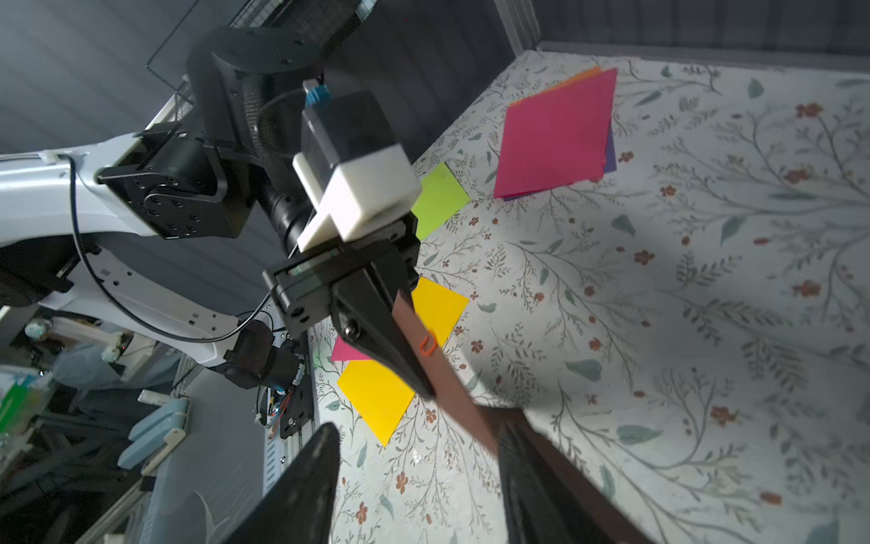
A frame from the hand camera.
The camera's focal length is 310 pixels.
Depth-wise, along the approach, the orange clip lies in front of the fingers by 0.06 meters.
